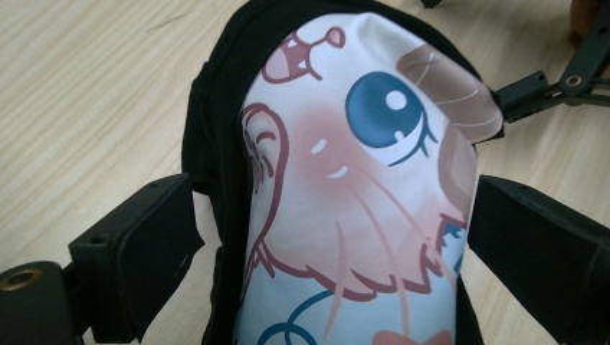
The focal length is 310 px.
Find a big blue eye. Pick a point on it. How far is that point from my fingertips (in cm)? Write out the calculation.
Where the fingertips would meet: at (331, 193), depth ~ 11.4 cm
Big blue eye: at (384, 107), depth ~ 7.9 cm
Ahead = object depth - fingertip depth = 7.9 - 11.4 = -3.5 cm
Right of the fingertips ~ 1.1 cm
Down from the fingertips ~ -2.4 cm
Total distance = sqrt(ahead**2 + right**2 + down**2) = sqrt((-3.5)**2 + 1.1**2 + (-2.4)**2) = 4.4 cm
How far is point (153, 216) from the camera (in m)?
0.073
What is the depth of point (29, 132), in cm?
17.5
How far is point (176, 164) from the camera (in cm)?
17.0
